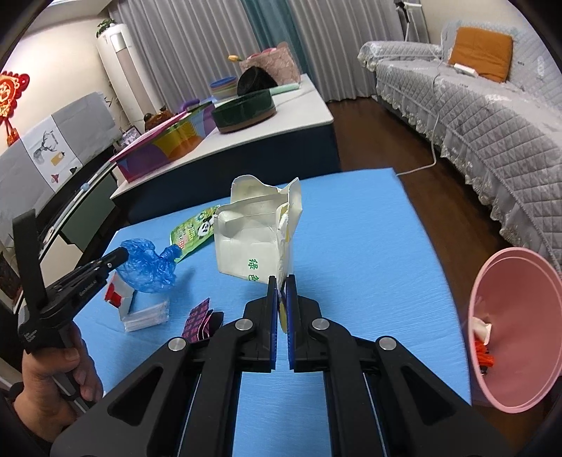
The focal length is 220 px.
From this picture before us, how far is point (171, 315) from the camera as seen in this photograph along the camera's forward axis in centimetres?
25.8

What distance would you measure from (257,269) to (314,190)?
20.8 centimetres

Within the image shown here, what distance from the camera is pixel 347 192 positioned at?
329mm

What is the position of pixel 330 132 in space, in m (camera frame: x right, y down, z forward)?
(0.082, -0.163, 0.327)

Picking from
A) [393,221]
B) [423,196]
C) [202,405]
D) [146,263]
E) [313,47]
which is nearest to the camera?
[202,405]

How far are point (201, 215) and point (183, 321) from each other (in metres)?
0.203

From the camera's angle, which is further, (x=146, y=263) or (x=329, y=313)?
(x=146, y=263)

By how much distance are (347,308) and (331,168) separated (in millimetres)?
256

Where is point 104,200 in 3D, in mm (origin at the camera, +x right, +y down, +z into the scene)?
(-1208, -205, 1105)

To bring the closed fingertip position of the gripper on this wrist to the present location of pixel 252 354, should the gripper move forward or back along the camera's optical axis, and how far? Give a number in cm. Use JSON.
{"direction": "back", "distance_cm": 6.1}

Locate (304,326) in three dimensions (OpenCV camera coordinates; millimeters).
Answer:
(9, 39, 81)

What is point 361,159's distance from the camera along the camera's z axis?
96.7 cm

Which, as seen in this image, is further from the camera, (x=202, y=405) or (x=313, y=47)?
(x=313, y=47)

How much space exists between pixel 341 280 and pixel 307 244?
71mm

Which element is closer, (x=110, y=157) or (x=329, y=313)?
(x=329, y=313)

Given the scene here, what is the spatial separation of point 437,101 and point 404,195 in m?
0.711

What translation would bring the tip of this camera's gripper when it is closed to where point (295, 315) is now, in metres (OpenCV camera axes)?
(0.005, -0.001, -0.042)

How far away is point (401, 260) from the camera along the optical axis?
220 mm

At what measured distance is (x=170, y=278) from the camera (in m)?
0.254

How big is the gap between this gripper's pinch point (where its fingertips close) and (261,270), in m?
0.062

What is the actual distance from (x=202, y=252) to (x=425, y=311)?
31.9cm

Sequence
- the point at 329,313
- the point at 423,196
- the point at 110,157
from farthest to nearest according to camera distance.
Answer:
1. the point at 110,157
2. the point at 423,196
3. the point at 329,313

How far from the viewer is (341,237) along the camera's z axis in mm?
270

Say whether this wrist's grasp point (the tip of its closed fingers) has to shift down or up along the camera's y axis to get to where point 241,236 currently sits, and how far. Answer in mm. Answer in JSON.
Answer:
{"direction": "up", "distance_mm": 31}

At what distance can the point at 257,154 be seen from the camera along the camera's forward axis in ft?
1.191

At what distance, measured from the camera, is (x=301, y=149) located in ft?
1.156

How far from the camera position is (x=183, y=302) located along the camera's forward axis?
0.269 m
